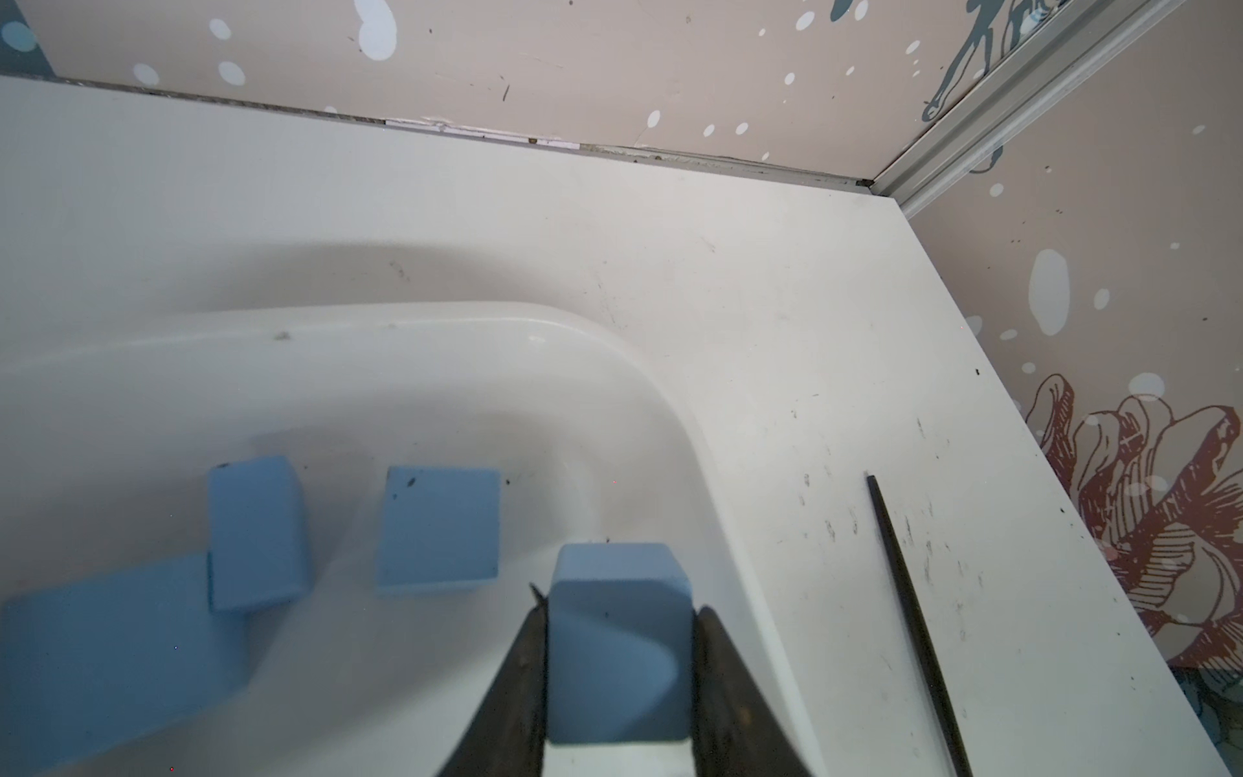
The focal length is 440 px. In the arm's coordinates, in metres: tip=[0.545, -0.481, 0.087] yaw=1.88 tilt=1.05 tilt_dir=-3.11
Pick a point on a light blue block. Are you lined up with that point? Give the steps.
Light blue block: at (619, 597)
Spot straight below the gripper: (619, 626)
Offset right in the picture ≈ -0.005 m
Offset up in the picture ≈ 0.005 m
Picture right, in the arm's axes = (cos(yaw), sin(yaw)) = (cos(1.88), sin(1.88)) = (-0.304, 0.953)
Picture up, in the arm's axes = (-sin(yaw), cos(yaw)) = (-0.953, -0.304)
Move = offset right × picture right + offset up × picture up = -0.005 × (-0.304, 0.953) + 0.005 × (-0.953, -0.304) = (-0.003, -0.006) m
Target = tip + move = (0.545, -0.481) + (-0.003, -0.006) = (0.542, -0.487) m
Length of the move = √((-0.003)² + (-0.006)²) = 0.007 m
Lined up (within 0.02 m)? 0.007 < 0.02, so yes
